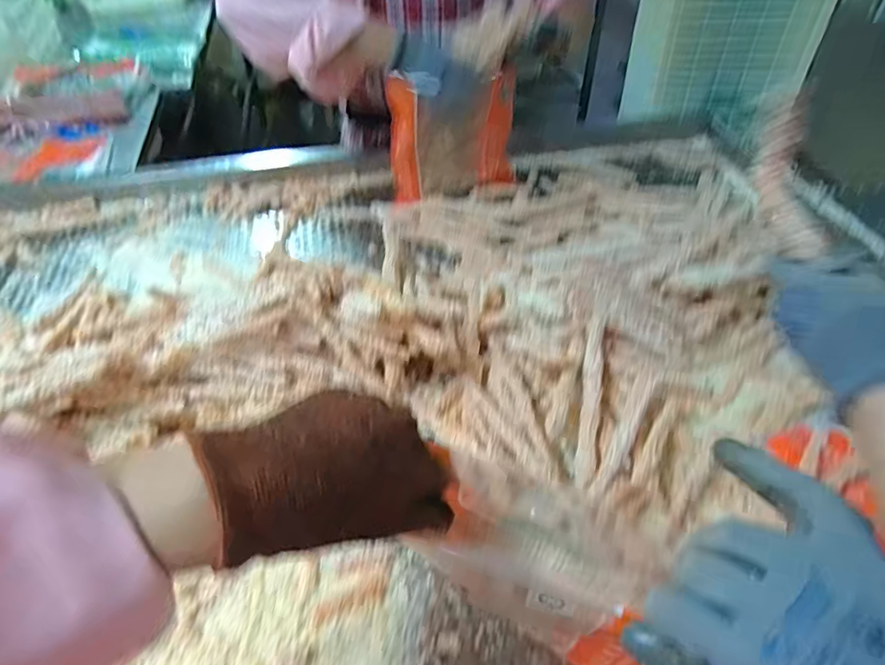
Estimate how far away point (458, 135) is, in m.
0.877
